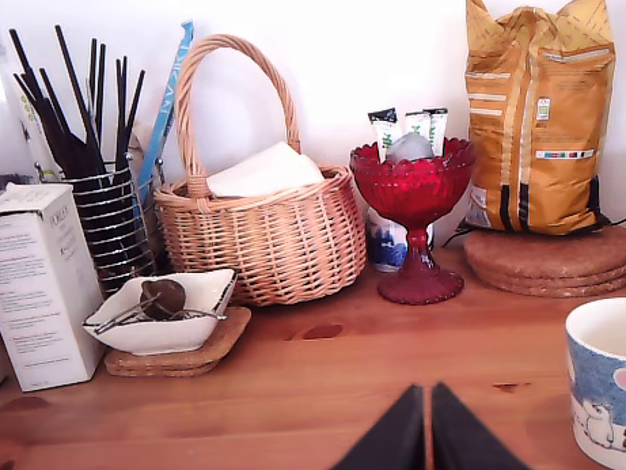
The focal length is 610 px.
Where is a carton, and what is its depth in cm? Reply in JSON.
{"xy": [42, 283], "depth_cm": 46.9}
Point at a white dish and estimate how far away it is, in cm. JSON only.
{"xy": [160, 313], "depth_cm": 51.6}
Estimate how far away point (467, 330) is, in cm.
54.8
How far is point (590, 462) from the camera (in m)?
0.380
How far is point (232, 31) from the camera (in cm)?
68.6
